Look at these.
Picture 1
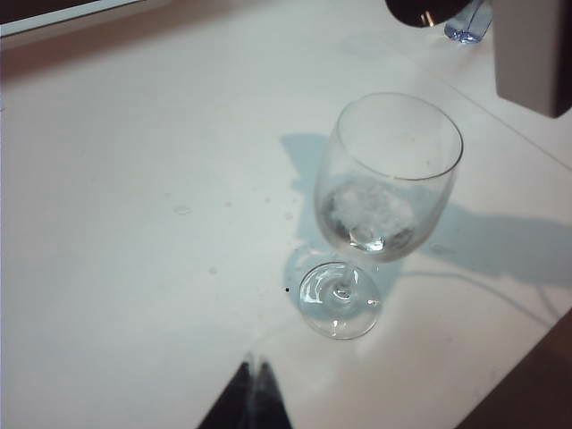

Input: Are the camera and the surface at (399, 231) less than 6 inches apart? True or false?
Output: False
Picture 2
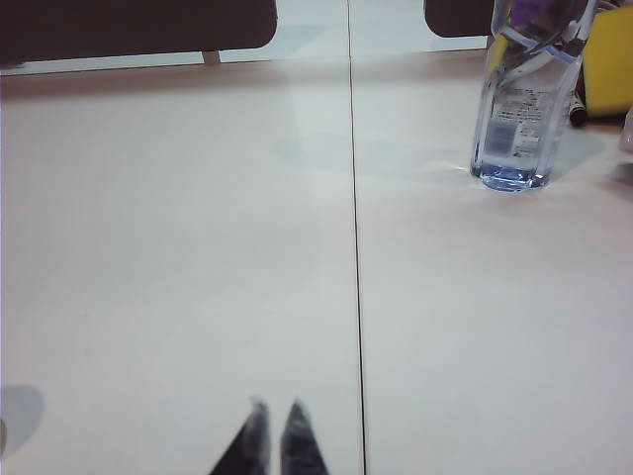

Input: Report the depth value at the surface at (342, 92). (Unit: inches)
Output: 21.4 inches.
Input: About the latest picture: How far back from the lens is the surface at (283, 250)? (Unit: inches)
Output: Maybe 12.5 inches.
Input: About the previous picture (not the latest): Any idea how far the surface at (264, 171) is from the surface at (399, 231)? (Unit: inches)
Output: ~9.4 inches
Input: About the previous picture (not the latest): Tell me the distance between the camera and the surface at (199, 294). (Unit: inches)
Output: Roughly 14.2 inches.
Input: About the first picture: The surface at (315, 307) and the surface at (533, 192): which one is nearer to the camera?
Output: The surface at (315, 307) is closer.
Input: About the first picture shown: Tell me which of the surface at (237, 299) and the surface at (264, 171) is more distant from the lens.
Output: Farther: the surface at (264, 171)
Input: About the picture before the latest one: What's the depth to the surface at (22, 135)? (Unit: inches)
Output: Estimated at 18.1 inches.
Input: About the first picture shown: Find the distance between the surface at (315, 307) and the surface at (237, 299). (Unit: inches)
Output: Approximately 2.8 inches.
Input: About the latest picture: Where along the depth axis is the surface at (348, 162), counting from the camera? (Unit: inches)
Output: The depth is 16.1 inches.
